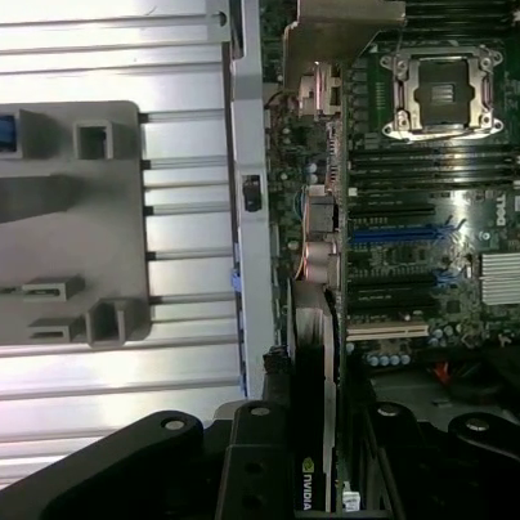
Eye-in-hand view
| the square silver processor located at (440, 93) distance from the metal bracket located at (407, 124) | 3.8cm |
